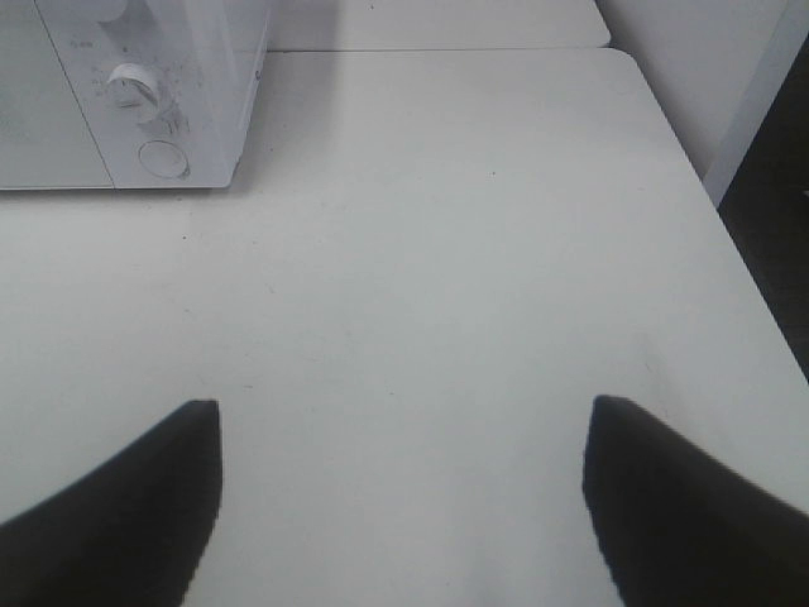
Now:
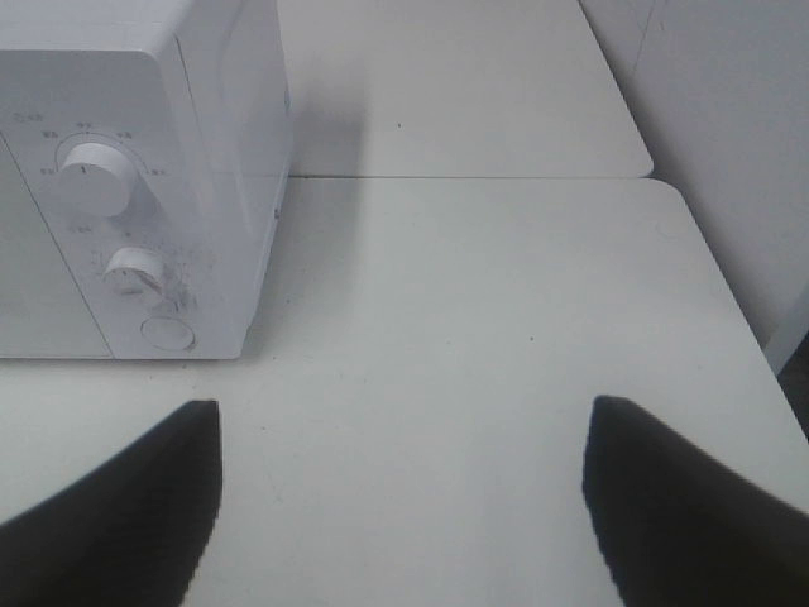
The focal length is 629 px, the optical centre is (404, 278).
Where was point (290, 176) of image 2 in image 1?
[269, 47]
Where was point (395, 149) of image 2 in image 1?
[368, 27]
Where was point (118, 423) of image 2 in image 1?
[123, 241]
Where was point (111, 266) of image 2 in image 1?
[111, 78]
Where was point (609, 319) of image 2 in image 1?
[564, 156]
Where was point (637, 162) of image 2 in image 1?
[596, 33]
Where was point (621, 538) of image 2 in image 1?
on the gripper
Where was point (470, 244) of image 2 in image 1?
[439, 102]
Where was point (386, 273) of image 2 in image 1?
[361, 126]
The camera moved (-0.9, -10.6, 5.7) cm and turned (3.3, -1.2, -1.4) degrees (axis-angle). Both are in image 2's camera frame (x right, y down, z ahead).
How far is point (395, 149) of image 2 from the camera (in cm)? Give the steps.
Match in image 1: (368, 27)
Lens distortion: small
Without the rotation = (368, 27) rotated by (-3.3, 1.2, 1.4) degrees = (387, 68)
Disparity in y = 68 - 149 = -81 px
Pixels from centre = 68 - 278 = -210 px
Depth = (focal length * move down - pixels from centre * move ahead) / disparity = (629 * (-10.6) - (-210) * 5.7) / (-81) = (-6667.4 - (-1197)) / (-81) = -5470.4 / (-81) = 67.5 cm
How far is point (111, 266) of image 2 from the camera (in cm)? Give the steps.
Match in image 1: (111, 78)
Lens distortion: small
Without the rotation = (111, 78) rotated by (-3.3, 1.2, 1.4) degrees = (136, 112)
Disparity in y = 112 - 266 = -154 px
Pixels from centre = 112 - 278 = -166 px
Depth = (focal length * move down - pixels from centre * move ahead) / disparity = (629 * (-10.6) - (-166) * 5.7) / (-154) = (-6667.4 - (-946.2)) / (-154) = -5721.2 / (-154) = 37.2 cm
